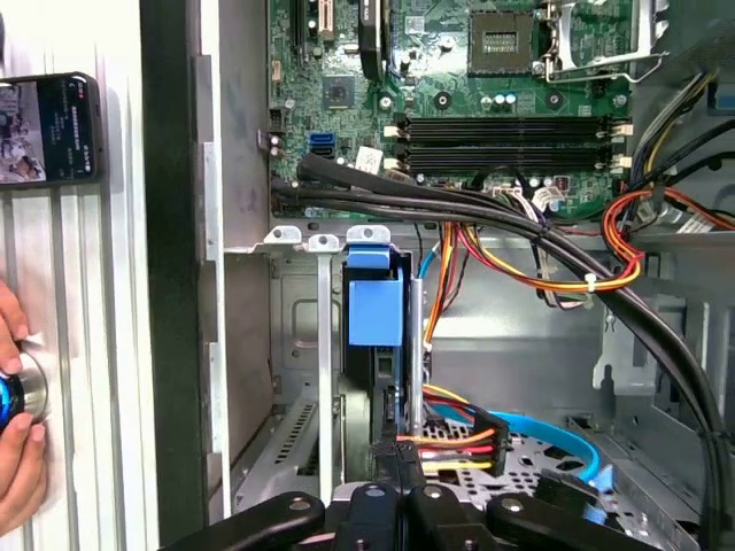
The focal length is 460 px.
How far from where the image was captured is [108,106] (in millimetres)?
336

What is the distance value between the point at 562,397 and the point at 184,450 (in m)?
0.27

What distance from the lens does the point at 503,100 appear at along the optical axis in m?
0.30

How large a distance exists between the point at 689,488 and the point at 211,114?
29.9 cm

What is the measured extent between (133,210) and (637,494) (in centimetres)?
37.3

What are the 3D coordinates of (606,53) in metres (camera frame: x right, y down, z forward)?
(0.160, -0.151, 0.299)

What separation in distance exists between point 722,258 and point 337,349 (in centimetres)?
19.1

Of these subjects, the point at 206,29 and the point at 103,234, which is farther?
the point at 103,234

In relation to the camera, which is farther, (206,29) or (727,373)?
(727,373)

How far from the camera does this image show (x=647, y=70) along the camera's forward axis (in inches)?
11.31

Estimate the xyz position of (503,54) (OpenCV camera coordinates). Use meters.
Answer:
(0.092, -0.152, 0.304)

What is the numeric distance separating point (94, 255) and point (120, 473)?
0.18 metres

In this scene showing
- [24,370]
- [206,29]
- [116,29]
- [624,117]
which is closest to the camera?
[206,29]

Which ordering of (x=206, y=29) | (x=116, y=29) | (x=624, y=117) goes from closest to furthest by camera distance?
(x=206, y=29)
(x=624, y=117)
(x=116, y=29)

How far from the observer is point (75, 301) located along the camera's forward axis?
35.3 centimetres

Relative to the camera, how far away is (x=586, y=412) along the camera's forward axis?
13.30 inches

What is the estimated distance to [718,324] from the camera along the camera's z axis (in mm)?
219

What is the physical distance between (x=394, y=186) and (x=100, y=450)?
318mm

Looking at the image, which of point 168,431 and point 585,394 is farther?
point 585,394

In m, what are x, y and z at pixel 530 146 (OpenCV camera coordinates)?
(0.110, -0.091, 0.306)

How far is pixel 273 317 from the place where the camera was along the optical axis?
0.34 m

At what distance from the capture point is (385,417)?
189 millimetres

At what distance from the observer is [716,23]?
0.23 meters
